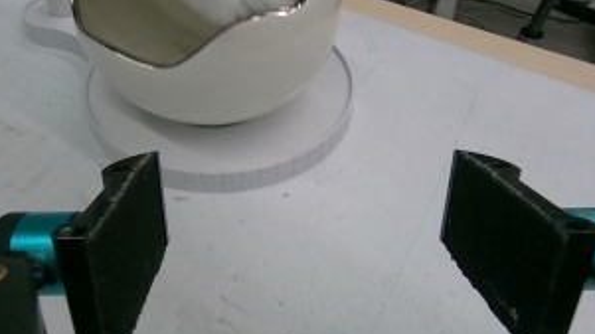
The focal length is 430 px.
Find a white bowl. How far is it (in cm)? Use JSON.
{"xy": [208, 74], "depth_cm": 18.2}
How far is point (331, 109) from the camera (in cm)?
25.4
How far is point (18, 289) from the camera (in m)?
0.066
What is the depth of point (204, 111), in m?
0.205
